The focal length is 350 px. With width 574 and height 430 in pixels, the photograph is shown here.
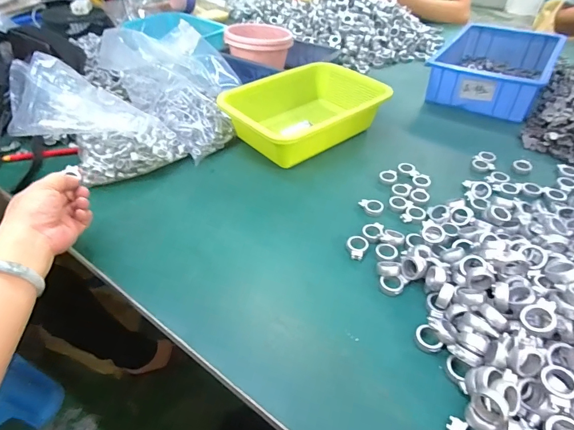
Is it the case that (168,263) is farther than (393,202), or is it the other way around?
(393,202)

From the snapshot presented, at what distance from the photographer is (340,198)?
50.9 cm

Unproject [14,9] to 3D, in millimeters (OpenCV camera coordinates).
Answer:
(-728, -549, 942)

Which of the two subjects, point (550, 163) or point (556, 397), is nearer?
point (556, 397)

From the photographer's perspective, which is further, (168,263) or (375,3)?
(375,3)

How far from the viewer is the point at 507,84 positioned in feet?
2.07

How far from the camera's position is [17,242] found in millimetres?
339

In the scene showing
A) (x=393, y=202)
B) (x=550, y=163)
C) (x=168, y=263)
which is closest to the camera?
(x=168, y=263)

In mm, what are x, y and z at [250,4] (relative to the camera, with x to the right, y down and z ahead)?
(-128, -747, 1249)

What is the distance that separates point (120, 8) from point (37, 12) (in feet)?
0.70

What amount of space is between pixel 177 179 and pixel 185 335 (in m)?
0.26

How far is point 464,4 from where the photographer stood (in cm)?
106.2

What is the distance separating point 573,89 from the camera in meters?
0.69

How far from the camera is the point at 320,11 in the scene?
93.2cm

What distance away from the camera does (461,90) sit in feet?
2.24

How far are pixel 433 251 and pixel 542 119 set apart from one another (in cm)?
41.6

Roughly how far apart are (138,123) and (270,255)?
1.013 ft

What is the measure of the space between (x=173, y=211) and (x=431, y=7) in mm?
1021

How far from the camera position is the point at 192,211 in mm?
479

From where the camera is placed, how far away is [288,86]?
672 millimetres

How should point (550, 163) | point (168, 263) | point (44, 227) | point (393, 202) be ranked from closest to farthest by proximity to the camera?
point (44, 227) < point (168, 263) < point (393, 202) < point (550, 163)

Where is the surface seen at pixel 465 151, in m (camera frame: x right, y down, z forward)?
(0.306, -0.109, 0.604)

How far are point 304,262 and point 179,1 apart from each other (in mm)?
945
